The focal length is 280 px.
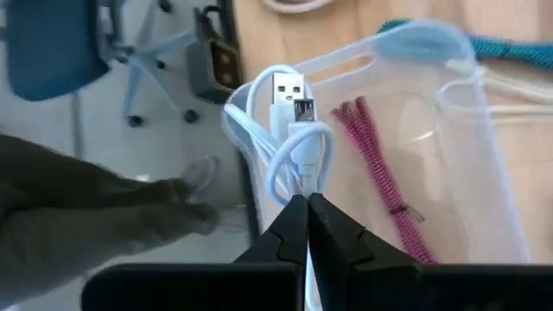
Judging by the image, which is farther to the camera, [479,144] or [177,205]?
[177,205]

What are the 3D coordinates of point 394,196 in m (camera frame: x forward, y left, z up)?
(0.196, -0.082, -0.027)

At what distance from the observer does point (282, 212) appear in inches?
3.43

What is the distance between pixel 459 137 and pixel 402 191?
0.054 metres

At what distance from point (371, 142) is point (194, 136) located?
1.214 metres

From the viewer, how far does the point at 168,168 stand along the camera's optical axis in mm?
1382

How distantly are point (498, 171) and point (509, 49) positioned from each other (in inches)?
3.08

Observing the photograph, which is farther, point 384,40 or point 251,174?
point 251,174

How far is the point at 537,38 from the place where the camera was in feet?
0.587

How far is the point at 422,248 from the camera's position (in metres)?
0.189

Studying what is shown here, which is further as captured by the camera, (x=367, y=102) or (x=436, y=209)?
(x=367, y=102)

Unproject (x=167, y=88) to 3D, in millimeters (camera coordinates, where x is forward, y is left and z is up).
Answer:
(1368, 541, 338)

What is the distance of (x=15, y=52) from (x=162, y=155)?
25.85 inches

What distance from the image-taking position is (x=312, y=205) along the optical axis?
0.307 ft

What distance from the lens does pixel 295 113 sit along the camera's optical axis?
0.118 meters

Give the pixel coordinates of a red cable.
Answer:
(380, 168)

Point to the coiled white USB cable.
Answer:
(285,130)

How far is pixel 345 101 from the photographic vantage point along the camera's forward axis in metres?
0.230

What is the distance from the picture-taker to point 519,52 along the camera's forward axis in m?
0.173
